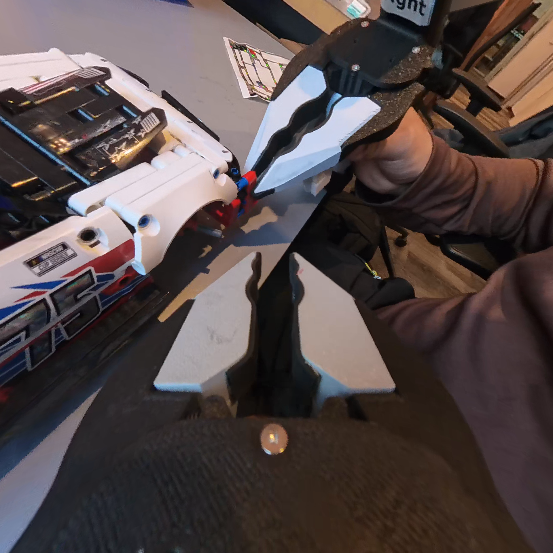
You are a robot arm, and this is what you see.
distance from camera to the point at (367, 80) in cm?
16.0 centimetres
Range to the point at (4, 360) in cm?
7.6 centimetres
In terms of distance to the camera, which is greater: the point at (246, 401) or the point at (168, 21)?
the point at (168, 21)
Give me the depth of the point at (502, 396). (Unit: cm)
14.7 centimetres
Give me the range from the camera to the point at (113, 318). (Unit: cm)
10.6 centimetres
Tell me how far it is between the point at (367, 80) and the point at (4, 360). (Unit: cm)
23.7 centimetres
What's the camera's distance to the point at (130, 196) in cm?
9.5 centimetres
